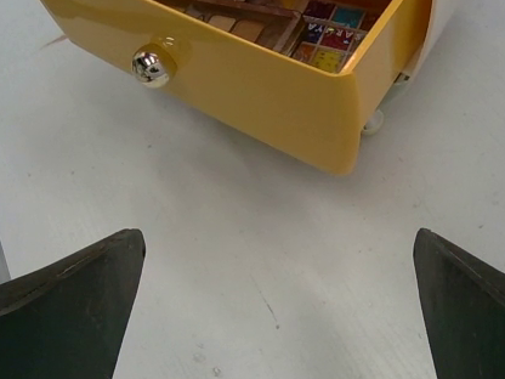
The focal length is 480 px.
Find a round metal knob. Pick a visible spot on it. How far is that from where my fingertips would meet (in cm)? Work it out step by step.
Where the fingertips would meet: at (277, 243), depth ≈ 14.9 cm
Round metal knob: at (149, 71), depth ≈ 24.6 cm
Forward = object depth − fingertip depth = 24.6 − 14.9 = 9.7 cm
Right of the fingertips ≈ -7.0 cm
Down from the fingertips ≈ -7.8 cm
Straight-line distance = √(forward² + right² + down²) = √(9.7² + (-7.0)² + (-7.8)²) = 14.3 cm
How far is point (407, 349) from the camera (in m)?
0.30
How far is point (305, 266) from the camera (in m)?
0.33
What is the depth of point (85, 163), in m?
0.39
